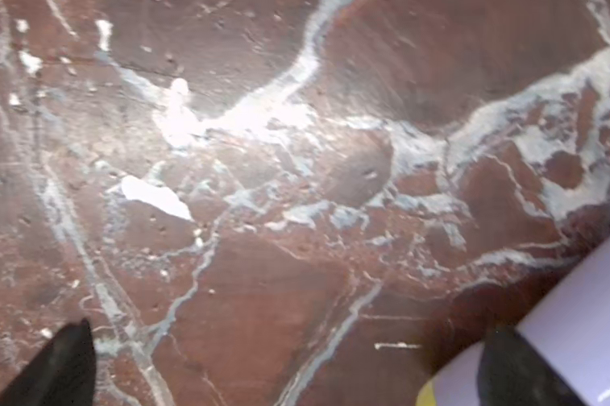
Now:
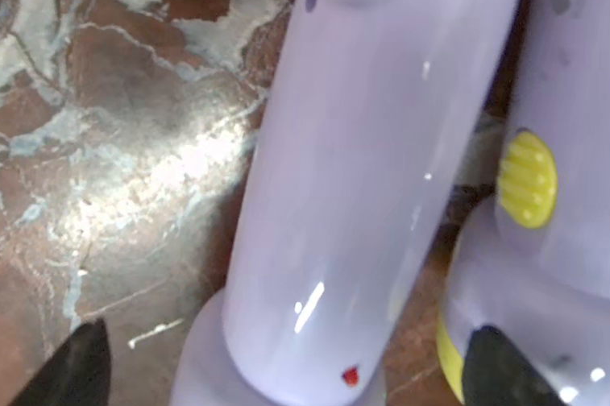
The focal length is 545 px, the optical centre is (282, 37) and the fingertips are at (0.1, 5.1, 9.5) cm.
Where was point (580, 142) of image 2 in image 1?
out of view
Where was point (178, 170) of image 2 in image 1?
[483, 258]
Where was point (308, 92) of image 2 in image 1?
out of view
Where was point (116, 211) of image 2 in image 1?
[429, 264]
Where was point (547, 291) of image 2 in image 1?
out of view
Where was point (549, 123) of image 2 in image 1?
out of view
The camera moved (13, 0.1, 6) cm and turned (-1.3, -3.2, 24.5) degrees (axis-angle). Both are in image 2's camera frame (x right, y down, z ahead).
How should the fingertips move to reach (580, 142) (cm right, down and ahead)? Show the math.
Match in image 1: out of view, so can't triangulate
Estimated depth ≈ 9.2 cm
Right of the camera = (x − centre x) × depth / focal length = (580 − 282) × 9.2 / 545 = 5.0 cm
Down from the camera = (y − centre y) × depth / focal length = (142 − 37) × 9.2 / 545 = 1.8 cm
Offset = (right, down, depth) − fingertips = (5.0, 1.8, 9.2) − (0.1, 5.1, 9.5) = (4.9, -3.3, -0.3) cm
If I closed now, would that point be between the fingertips? no
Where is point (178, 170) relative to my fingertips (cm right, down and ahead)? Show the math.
Match in image 1: (483, 258)
Lens distortion: small
Corrected for the turn = (483, 258) rotated by (1.3, 3.2, -24.5) degrees = (589, 138)
Parallax in x = 589 − 178 = 411 px
Pixels from centre = 589 − 282 = 307 px
Depth = (focal length × move right − pixels from centre × move ahead) / parallax = (545 × 13 − 307 × 6) / 411 = (7085 − 1842) / 411 = 5243 / 411 = 12.8 cm
Right of the camera ≈ -2.4 cm
Down from the camera ≈ 2.9 cm
Offset = (right, down, depth) − fingertips = (-2.4, 2.9, 12.8) − (0.1, 5.1, 9.5) = (-2.5, -2.2, 3.3) cm
If I closed now, would that point be between the fingertips? no
